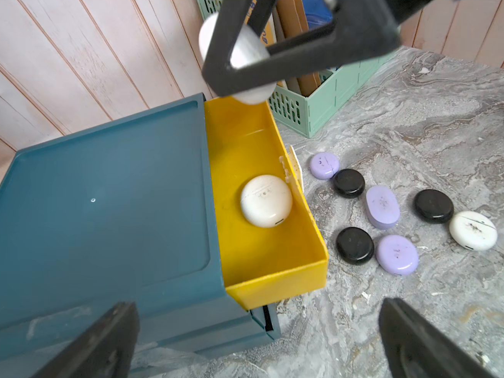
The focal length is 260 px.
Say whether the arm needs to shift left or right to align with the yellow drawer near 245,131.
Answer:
left
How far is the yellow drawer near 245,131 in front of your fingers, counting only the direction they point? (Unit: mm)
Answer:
198
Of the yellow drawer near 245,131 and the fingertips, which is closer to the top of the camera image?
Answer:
the yellow drawer near 245,131
